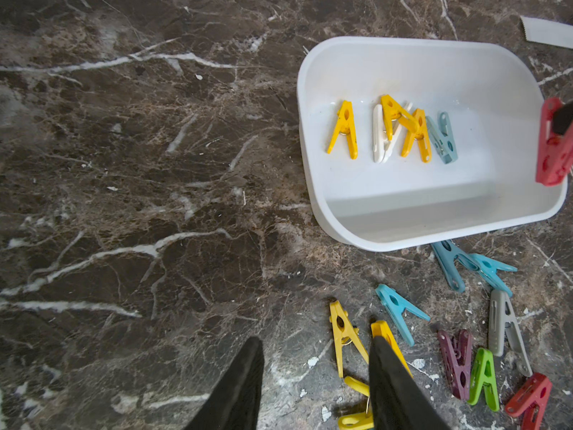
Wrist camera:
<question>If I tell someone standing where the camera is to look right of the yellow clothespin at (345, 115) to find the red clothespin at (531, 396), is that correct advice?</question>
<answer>Yes</answer>
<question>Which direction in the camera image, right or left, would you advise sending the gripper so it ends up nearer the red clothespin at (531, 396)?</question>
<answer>Right</answer>
